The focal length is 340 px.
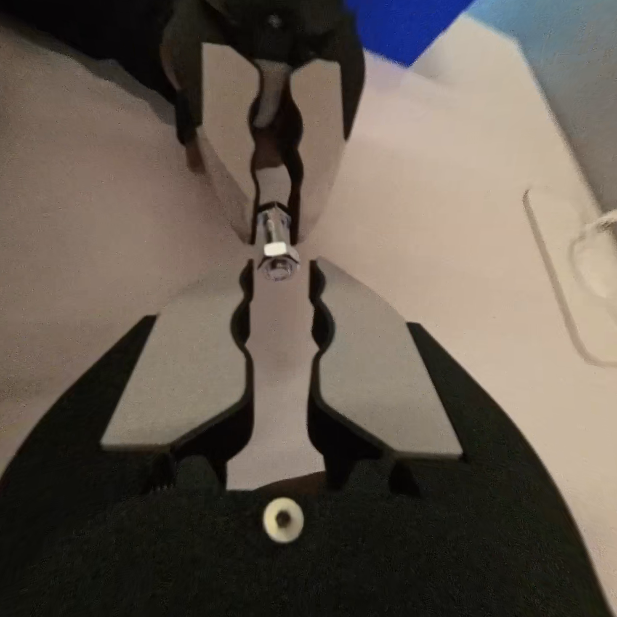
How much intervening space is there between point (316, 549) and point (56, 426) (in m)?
0.052

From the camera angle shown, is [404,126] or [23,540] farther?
[404,126]

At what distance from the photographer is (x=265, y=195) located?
0.875ft

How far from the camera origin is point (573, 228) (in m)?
0.483

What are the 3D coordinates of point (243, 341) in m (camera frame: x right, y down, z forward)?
(-0.021, 0.010, 0.105)

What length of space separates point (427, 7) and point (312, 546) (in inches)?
19.17

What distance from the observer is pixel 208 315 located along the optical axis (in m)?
0.090

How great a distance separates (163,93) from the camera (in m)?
0.239

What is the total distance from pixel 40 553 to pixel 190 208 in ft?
0.708

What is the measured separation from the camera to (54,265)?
179 millimetres

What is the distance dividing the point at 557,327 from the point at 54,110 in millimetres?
498

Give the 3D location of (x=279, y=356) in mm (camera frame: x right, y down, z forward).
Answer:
(-22, 31, 229)

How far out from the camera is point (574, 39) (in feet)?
1.856

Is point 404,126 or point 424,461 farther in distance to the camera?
point 404,126

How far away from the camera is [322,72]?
0.532ft

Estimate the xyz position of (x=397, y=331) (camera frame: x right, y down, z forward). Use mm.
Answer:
(22, 5, 91)

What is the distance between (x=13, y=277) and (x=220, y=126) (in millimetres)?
138

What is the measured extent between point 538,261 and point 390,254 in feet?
0.732

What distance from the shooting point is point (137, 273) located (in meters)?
0.200

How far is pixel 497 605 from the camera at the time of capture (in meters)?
0.046
